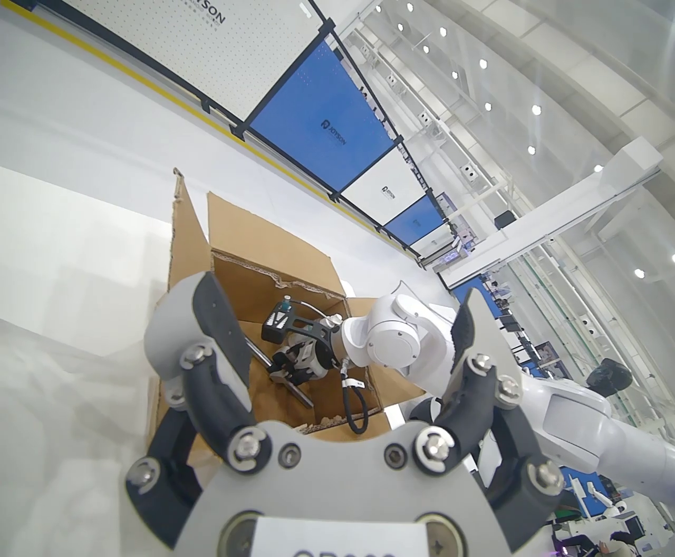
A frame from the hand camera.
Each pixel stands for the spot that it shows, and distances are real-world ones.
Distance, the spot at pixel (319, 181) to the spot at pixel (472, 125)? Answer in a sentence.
As the crow flies, the spot at pixel (319, 181) to the spot at pixel (472, 125) is 5.13 m.
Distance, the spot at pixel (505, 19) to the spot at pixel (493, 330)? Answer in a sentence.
As the crow flies, the spot at pixel (505, 19) to the spot at pixel (493, 330) is 6.90 m.
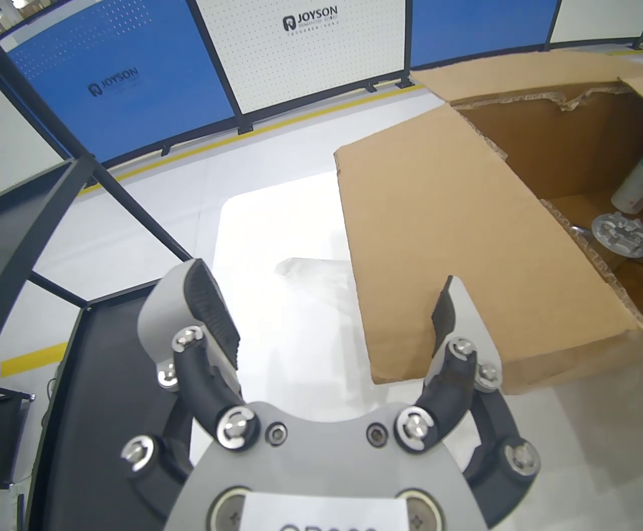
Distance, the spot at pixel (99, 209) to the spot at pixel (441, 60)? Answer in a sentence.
As the crow flies, the spot at pixel (99, 209) to the spot at pixel (441, 60) is 3.02 m.
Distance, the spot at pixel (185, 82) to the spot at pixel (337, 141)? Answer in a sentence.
As the crow flies, the spot at pixel (185, 82) to the spot at pixel (337, 141) is 1.21 m.
